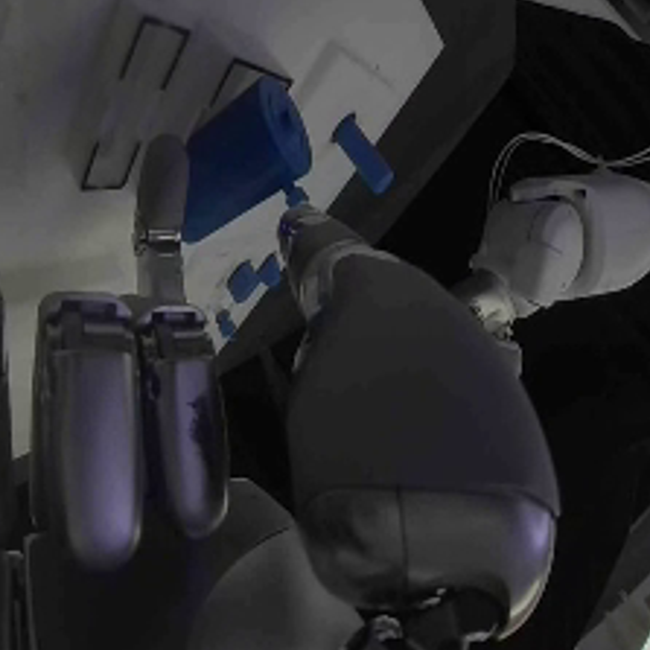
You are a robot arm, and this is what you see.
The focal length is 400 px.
What distance separates the point at (126, 13) from the camera? (in m) Reply in plain English. The distance from the camera to the point at (126, 13) is 0.088 metres.
Which of the point at (45, 21) and the point at (333, 51) is at the front, depth-wise? Reply in plain English. The nearer to the camera, of the point at (45, 21) and the point at (333, 51), is the point at (45, 21).
2.6 metres — is the point at (543, 1) closer than that to the camera? Yes.
